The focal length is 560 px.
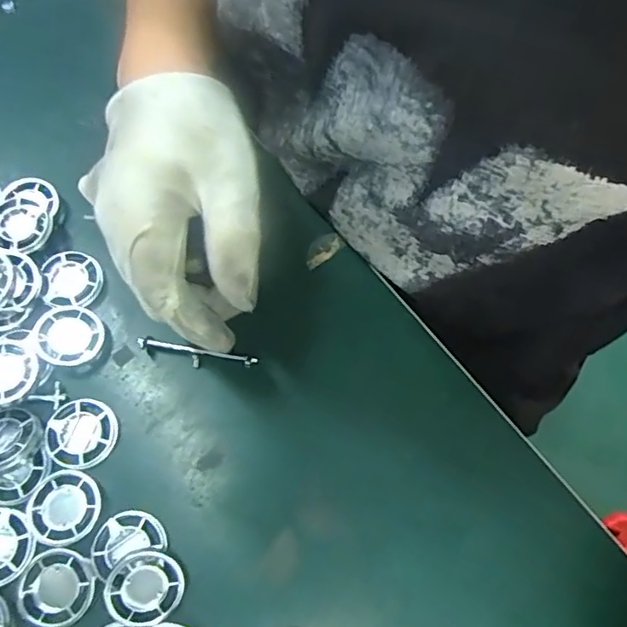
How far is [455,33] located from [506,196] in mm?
79

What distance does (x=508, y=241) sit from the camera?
27.4 cm

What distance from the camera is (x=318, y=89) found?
0.978ft

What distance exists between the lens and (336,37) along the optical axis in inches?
9.82

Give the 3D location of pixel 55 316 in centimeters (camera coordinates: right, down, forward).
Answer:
(-15.6, 0.2, 33.6)

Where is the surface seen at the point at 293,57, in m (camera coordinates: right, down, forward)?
(-0.010, -0.130, 0.283)

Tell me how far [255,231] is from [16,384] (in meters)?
0.173

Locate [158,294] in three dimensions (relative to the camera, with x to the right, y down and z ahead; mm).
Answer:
(-68, -8, 243)

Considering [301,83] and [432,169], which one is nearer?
[432,169]

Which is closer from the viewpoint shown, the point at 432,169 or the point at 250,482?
the point at 432,169

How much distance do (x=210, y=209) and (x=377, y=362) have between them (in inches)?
5.88

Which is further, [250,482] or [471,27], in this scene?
[250,482]

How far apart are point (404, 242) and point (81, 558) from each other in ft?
0.817

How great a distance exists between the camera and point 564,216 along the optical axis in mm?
243

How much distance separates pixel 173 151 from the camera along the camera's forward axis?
245 millimetres

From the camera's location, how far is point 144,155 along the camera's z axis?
0.818 feet

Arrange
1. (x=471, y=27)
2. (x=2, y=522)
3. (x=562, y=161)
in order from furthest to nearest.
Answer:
(x=2, y=522) → (x=562, y=161) → (x=471, y=27)

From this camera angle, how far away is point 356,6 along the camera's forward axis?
227 mm

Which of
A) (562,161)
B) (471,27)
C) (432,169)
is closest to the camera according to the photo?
(471,27)

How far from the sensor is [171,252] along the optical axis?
0.244 metres

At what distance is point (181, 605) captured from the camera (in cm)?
29.2

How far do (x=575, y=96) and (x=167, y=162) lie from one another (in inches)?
6.43

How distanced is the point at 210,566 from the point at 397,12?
281 mm
